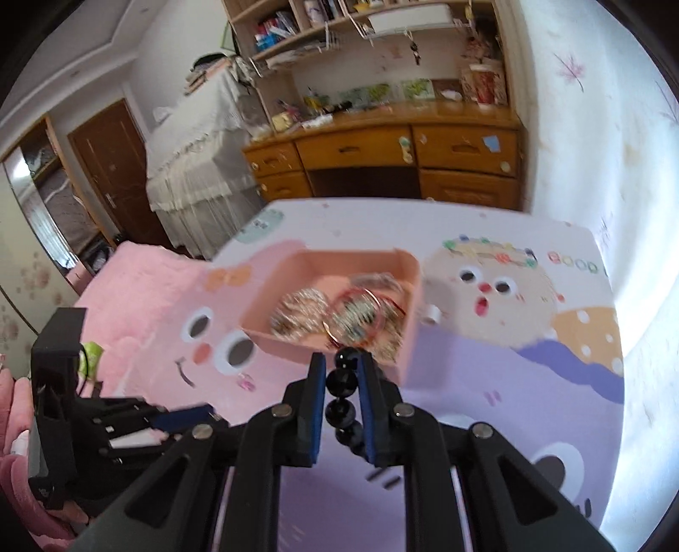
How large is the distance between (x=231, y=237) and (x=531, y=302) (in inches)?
65.37

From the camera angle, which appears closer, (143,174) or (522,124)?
(522,124)

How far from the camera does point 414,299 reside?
219 millimetres

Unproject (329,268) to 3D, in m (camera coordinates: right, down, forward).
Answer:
(-0.014, -0.030, 0.330)

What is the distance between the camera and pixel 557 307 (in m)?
0.212

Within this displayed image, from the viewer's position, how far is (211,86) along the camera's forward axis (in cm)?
95.7

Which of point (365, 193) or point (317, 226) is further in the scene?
point (365, 193)

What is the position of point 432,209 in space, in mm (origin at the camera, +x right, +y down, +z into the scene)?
(149, -136, 390)

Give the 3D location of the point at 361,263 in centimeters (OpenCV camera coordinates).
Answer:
(2.4, -3.4, 30.3)

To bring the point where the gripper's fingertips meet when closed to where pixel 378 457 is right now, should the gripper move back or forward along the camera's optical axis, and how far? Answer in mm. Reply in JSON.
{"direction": "back", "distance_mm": 68}

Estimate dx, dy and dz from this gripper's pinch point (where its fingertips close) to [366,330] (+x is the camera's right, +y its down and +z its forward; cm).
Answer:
(2.3, 0.0, 11.9)

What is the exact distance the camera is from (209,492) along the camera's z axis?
4.4 centimetres

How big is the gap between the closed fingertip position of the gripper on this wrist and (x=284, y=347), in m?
0.130

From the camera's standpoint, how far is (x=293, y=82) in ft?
3.745

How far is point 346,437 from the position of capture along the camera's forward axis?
0.116m

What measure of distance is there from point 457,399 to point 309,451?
0.178m

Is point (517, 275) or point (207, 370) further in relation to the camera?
point (207, 370)

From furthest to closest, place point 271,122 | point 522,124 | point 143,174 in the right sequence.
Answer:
point 143,174
point 271,122
point 522,124

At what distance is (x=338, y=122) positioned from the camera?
2.713 ft

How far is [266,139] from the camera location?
100.6 cm

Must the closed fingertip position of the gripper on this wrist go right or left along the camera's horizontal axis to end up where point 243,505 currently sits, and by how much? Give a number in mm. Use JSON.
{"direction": "left", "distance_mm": 21}

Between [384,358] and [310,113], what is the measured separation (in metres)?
1.488

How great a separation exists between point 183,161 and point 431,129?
4.837 ft

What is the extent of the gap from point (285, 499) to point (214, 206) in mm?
1579

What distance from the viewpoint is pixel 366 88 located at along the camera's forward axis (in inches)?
41.14

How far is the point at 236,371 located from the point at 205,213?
1.540m

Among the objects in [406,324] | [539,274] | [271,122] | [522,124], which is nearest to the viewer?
[406,324]
